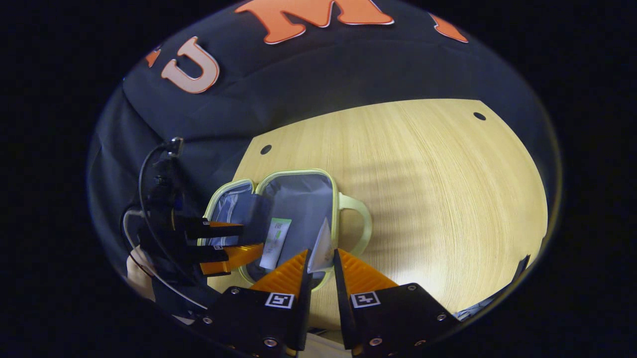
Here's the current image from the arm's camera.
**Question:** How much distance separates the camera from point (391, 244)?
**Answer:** Point (391, 244) sits about 10.6 inches away.

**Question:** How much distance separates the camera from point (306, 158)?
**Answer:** Point (306, 158) sits about 19.6 inches away.

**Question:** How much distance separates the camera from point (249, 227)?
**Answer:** Point (249, 227) sits about 14.0 inches away.

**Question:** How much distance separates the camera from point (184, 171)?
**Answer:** Point (184, 171) sits about 24.9 inches away.

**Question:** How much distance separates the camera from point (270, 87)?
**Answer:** Point (270, 87) sits about 17.5 inches away.

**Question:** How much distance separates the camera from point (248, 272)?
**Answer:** Point (248, 272) sits about 11.6 inches away.

